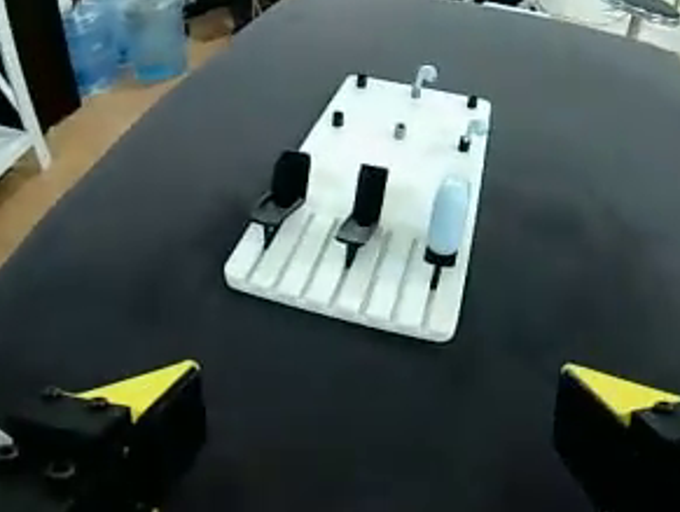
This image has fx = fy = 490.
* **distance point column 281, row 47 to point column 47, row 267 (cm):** 39.7
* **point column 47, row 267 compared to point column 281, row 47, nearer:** point column 47, row 267
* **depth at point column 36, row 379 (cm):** 27.3
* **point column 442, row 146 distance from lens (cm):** 43.1
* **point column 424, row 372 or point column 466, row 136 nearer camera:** point column 424, row 372
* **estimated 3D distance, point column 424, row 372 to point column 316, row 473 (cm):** 8.9
